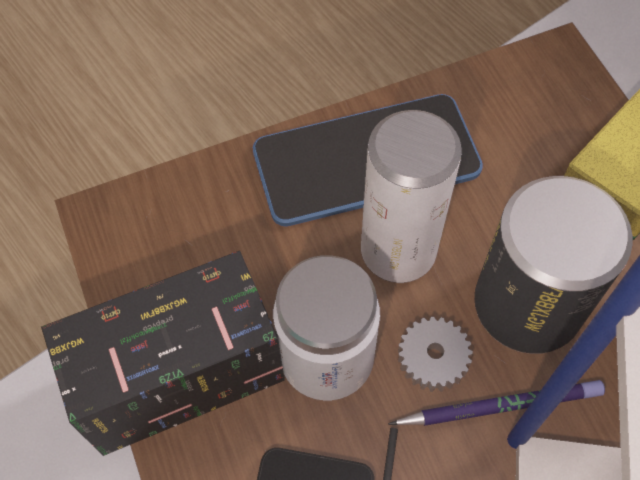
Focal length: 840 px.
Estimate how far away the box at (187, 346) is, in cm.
46.4
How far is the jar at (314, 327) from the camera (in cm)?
48.6
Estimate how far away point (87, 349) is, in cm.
47.8
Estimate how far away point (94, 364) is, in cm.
47.4
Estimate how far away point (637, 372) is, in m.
0.323
